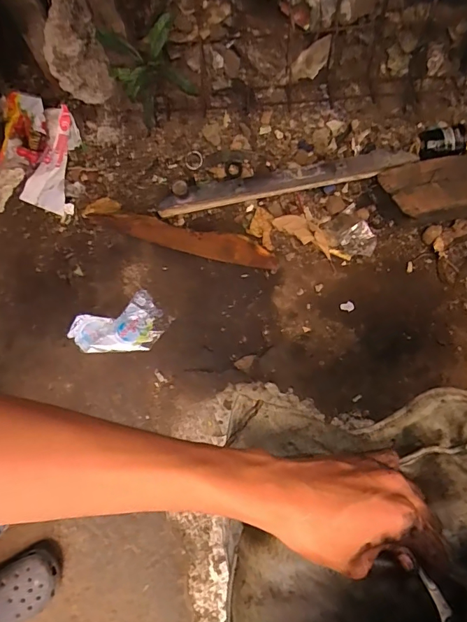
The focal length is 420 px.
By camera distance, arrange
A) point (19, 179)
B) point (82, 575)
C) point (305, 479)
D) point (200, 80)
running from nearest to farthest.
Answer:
1. point (305, 479)
2. point (82, 575)
3. point (200, 80)
4. point (19, 179)

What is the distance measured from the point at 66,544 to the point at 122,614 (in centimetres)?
16.5

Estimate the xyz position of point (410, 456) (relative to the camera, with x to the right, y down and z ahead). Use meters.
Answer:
(0.145, 0.120, 0.346)

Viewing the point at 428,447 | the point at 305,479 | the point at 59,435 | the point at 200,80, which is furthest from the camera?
the point at 200,80

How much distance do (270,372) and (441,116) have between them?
2.242 feet

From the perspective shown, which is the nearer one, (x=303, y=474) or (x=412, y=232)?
(x=303, y=474)

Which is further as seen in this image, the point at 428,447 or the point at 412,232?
the point at 412,232

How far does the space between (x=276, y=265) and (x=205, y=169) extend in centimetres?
27.2

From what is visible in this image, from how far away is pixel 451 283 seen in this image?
927mm

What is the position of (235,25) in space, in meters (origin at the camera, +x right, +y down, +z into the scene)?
(0.003, -0.556, 0.819)

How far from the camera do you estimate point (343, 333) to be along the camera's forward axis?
35.65 inches

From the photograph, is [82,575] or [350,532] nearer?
[350,532]

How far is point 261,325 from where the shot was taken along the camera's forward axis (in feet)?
2.975

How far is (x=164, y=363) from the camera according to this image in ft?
2.925

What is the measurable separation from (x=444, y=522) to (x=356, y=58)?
3.025 feet

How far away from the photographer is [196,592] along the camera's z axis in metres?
0.783

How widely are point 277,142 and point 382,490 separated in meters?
0.828

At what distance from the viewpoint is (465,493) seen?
0.313 m

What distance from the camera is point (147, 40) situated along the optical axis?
2.585 feet

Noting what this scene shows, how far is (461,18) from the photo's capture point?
2.615ft

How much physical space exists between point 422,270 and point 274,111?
484mm

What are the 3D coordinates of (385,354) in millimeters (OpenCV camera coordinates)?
(320, 92, 884)

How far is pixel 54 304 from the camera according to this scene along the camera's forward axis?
935 millimetres
